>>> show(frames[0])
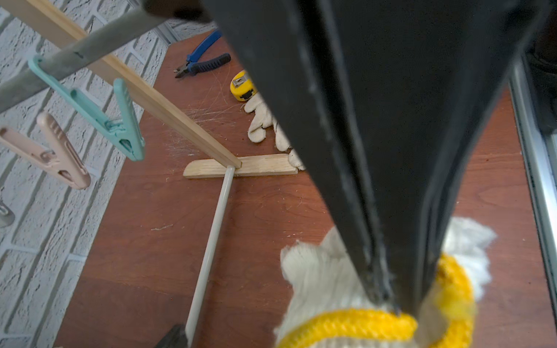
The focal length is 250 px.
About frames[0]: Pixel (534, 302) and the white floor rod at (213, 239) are 14.8 inches apart.
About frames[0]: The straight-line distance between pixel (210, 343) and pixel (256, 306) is 3.3 inches.
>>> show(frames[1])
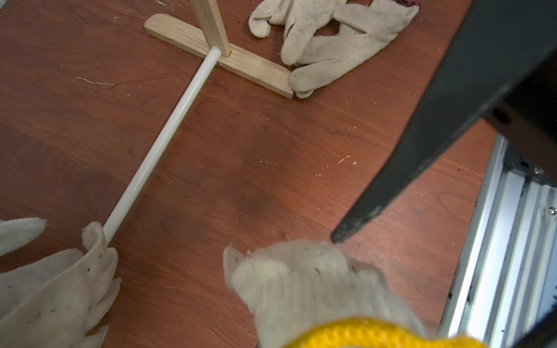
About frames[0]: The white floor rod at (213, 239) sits 14.6 inches from the camera.
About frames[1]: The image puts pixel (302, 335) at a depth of 2.5 inches.
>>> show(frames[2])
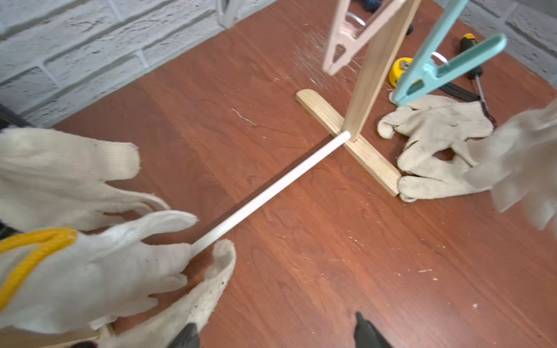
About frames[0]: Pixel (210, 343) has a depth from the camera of 13.0 inches.
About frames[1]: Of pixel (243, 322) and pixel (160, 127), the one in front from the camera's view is pixel (243, 322).
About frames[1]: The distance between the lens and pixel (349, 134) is 13.1 inches.
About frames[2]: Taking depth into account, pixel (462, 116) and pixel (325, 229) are 11.9 inches apart.
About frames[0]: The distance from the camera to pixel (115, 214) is 20.5 inches.
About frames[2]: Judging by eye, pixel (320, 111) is 16.5 inches from the camera.
